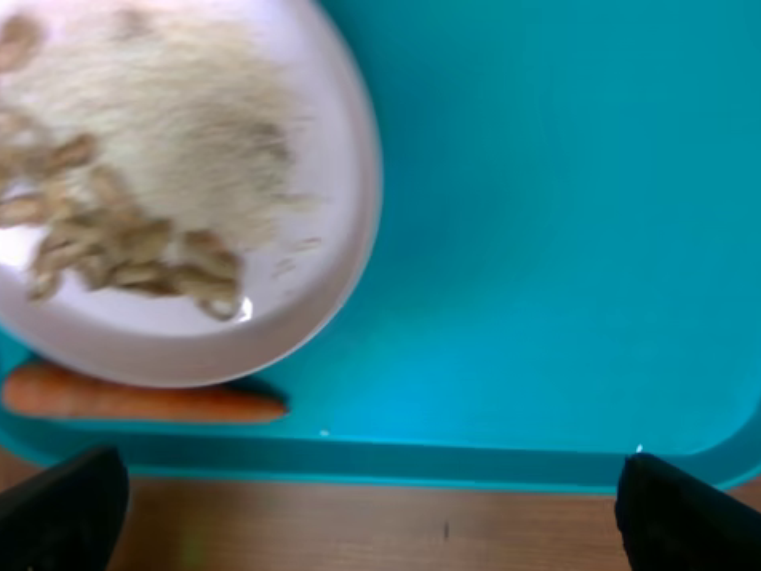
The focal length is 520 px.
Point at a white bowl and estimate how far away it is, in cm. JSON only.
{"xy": [128, 338], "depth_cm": 23.7}
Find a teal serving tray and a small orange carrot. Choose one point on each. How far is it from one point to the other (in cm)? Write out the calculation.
Teal serving tray: pixel (601, 312), depth: about 24.5 cm
Small orange carrot: pixel (47, 392), depth: about 23.1 cm
Offset across the image: about 25.6 cm
Depth offset = 24.5 - 23.1 = 1.4 cm
Distance = sqrt(offset across the image^2 + depth offset^2) = sqrt(25.6^2 + 1.4^2) = 25.6 cm
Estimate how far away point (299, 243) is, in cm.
22.1
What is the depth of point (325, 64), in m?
0.186
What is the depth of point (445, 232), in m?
0.228
